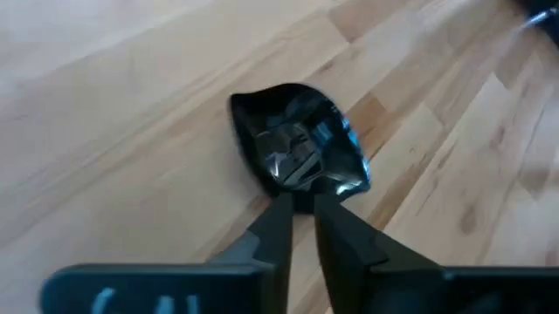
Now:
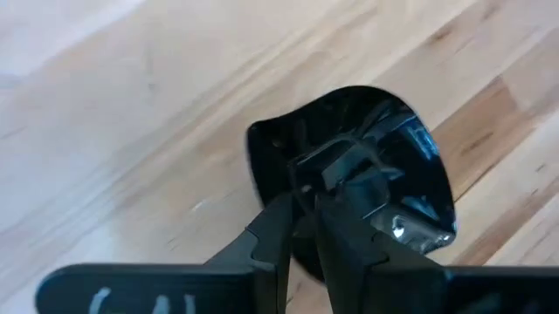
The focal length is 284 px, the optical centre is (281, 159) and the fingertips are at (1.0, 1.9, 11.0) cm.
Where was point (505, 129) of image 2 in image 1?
[382, 124]
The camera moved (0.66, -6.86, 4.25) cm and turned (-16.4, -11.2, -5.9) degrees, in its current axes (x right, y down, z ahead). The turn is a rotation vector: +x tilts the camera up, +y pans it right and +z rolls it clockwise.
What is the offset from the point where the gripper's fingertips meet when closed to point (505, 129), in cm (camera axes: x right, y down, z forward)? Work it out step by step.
Match in image 1: (382, 124)
Lens distortion: small
Corrected for the turn = (382, 124) rotated by (16.4, 11.2, 5.9) degrees = (471, 44)
Disparity in y = 44 - 129 = -85 px
Pixels from centre = 44 - 159 = -115 px
Depth = (focal length × move down - pixels from centre × move ahead) / disparity = (284 × (-6.86) - (-115) × 4.25) / (-85) = (-1948.24 - (-488.75)) / (-85) = -1459.49 / (-85) = 17.2 cm
Right of the camera ≈ 13.8 cm
Down from the camera ≈ -1.8 cm
From the fingertips = (right, down, depth) - fingertips = (13.8, -1.8, 17.2) - (1.0, 1.9, 11.0) = (12.8, -3.7, 6.2) cm
Would closing now pinch that exact spot? no
